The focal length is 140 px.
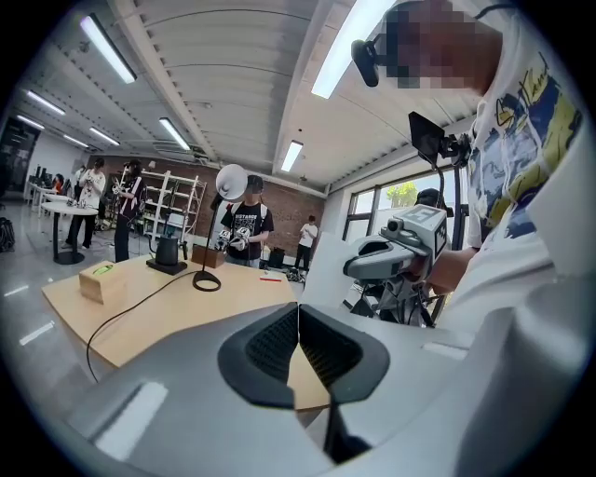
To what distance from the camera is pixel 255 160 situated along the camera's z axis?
3.639 metres

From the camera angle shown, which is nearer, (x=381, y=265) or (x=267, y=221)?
(x=381, y=265)

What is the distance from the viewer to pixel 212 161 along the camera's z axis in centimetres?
358.9

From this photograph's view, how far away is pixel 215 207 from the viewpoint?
0.677m

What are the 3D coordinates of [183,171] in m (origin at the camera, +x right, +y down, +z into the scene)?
(-3.513, -2.011, 3.412)

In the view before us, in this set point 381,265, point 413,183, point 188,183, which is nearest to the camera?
point 381,265

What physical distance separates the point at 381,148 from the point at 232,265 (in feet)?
9.109

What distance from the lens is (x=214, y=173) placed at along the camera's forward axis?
12.037 ft

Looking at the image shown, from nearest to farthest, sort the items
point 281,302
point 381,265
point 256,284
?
point 381,265 → point 281,302 → point 256,284

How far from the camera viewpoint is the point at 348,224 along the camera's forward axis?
353.9cm

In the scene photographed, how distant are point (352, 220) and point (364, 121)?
2282 millimetres

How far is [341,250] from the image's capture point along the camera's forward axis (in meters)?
0.176

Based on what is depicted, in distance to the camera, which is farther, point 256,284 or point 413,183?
point 413,183

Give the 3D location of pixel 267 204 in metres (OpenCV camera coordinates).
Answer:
(-0.903, -0.981, 4.147)

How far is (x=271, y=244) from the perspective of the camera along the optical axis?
4245 millimetres

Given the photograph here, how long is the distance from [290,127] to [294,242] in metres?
3.148

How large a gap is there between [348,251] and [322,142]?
2.788 metres

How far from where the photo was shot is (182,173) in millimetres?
3401

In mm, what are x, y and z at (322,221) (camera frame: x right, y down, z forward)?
(815, -502, 4474)

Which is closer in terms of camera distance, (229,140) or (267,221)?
(267,221)

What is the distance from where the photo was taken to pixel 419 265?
16.9 centimetres

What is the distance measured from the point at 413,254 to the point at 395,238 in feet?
0.155

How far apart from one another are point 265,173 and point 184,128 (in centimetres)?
247.9
